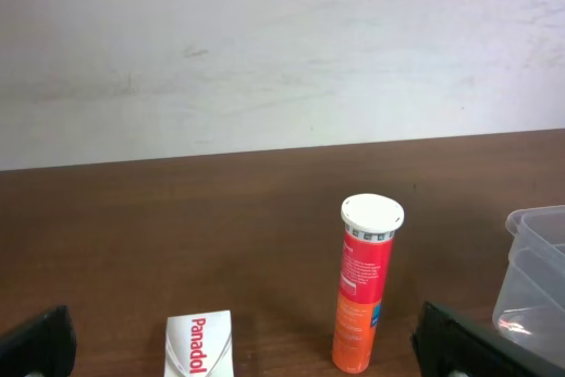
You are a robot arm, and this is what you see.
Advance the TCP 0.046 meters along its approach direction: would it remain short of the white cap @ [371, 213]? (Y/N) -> Y
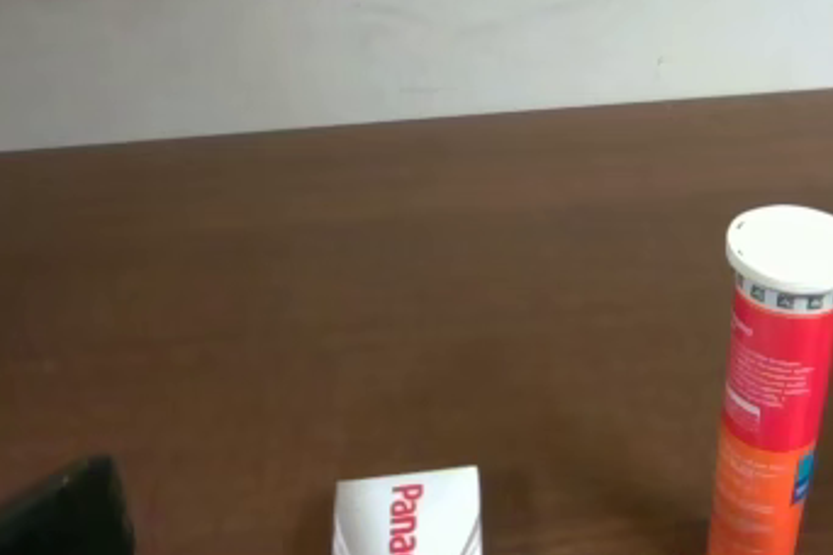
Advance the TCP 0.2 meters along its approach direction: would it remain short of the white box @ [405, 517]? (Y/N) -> N
